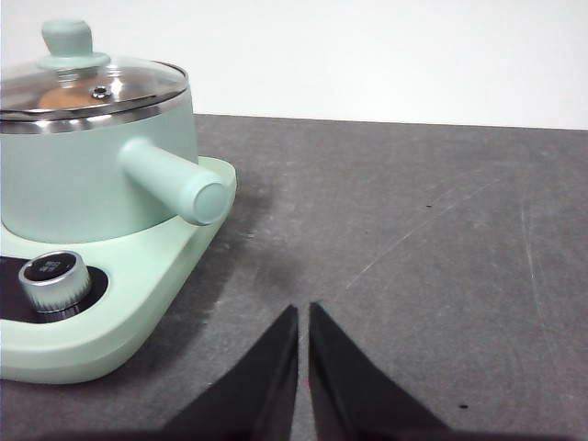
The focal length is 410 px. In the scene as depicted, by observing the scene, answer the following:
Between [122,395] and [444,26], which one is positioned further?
[444,26]

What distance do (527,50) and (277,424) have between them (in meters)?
0.690

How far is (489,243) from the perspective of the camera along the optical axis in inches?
15.20

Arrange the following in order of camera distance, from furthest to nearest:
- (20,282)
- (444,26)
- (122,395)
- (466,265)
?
(444,26) > (466,265) > (122,395) > (20,282)

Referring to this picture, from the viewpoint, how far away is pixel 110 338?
0.730ft

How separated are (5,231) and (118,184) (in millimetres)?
103

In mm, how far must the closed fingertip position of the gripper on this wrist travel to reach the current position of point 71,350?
153

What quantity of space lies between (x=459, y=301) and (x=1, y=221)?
35.2 cm

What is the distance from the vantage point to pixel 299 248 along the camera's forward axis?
15.05 inches

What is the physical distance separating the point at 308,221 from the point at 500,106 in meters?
0.425

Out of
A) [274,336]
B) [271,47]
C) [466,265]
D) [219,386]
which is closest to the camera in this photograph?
[219,386]

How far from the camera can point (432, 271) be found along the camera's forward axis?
352 millimetres

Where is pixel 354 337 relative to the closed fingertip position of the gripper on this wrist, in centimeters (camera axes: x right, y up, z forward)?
(3.6, -5.3, 16.6)

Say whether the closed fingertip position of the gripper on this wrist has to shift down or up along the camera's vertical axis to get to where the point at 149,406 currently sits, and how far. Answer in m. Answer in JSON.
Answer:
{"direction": "down", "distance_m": 0.080}

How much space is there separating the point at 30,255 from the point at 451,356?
28.7 centimetres

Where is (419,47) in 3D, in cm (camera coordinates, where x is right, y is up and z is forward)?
(18.1, 26.3, 63.7)

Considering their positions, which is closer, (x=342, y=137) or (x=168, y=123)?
(x=168, y=123)

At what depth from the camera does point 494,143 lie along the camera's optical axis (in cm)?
61.6

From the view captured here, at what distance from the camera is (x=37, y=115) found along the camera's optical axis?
24.4 centimetres

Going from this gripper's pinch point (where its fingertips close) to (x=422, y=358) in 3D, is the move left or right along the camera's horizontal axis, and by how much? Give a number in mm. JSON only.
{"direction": "right", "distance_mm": 78}

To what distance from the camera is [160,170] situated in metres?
0.244

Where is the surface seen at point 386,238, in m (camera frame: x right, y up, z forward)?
(0.081, -0.019, 0.396)

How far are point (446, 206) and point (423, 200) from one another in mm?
26

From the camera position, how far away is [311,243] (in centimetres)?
39.0

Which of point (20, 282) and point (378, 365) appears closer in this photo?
point (20, 282)

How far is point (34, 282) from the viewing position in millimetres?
223

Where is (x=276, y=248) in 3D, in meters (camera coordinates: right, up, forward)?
(-0.023, -0.027, 0.382)
